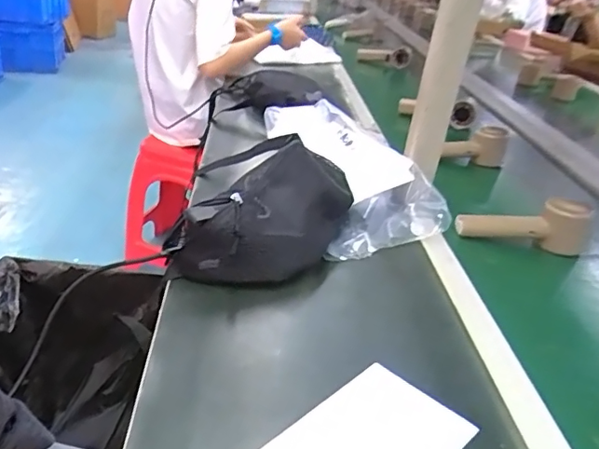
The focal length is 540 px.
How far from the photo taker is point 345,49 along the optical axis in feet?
6.115

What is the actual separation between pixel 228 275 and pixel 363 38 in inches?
66.45

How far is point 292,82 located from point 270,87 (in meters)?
0.052

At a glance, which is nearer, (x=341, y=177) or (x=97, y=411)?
(x=341, y=177)

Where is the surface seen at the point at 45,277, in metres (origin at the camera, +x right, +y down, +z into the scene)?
(-0.394, 0.082, 0.793)

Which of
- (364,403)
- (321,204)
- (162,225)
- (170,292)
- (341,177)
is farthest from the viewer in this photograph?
(162,225)

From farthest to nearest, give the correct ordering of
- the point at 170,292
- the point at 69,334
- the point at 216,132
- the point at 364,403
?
1. the point at 216,132
2. the point at 69,334
3. the point at 170,292
4. the point at 364,403

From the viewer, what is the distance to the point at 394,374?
0.484 meters

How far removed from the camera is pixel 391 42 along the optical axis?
6.649ft

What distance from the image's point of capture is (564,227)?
0.712 m

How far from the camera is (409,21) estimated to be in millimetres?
2555

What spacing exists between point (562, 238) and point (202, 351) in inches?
19.11

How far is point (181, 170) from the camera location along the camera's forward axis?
5.089 ft

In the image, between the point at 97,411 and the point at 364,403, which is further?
the point at 97,411

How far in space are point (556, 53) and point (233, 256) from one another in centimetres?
170.0

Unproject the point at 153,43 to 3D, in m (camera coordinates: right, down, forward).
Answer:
(-0.416, -0.515, 1.500)

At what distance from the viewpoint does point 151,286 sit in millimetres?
822

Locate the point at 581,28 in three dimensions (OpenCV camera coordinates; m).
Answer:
(1.088, -0.761, 2.233)

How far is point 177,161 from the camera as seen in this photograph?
1.547 m

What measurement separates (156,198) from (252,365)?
147.6cm

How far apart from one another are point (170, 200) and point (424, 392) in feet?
5.020

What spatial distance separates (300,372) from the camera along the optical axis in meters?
0.483
